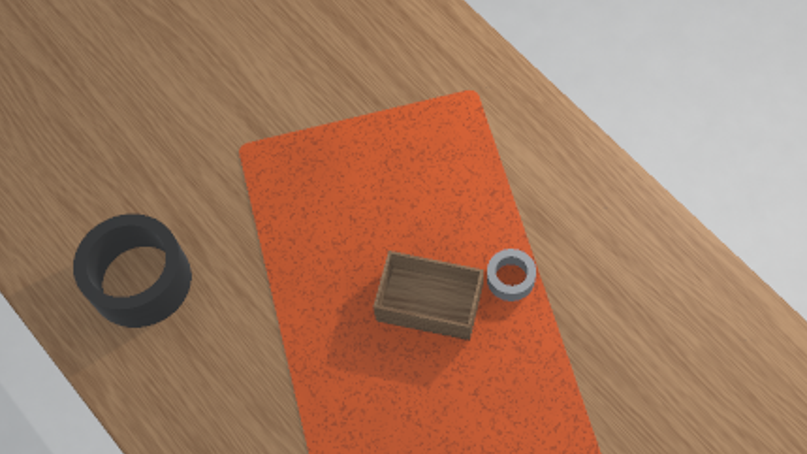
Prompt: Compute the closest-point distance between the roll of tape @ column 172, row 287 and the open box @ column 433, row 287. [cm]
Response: 19.1

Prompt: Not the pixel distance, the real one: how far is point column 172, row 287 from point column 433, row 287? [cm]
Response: 25.3

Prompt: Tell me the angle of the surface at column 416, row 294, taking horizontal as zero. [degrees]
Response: 0

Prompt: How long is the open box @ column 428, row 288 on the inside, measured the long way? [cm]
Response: 8.9

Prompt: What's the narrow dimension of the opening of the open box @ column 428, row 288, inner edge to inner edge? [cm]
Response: 5.6

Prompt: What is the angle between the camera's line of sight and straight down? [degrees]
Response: 27

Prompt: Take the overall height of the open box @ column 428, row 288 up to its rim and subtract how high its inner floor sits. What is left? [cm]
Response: 3.3

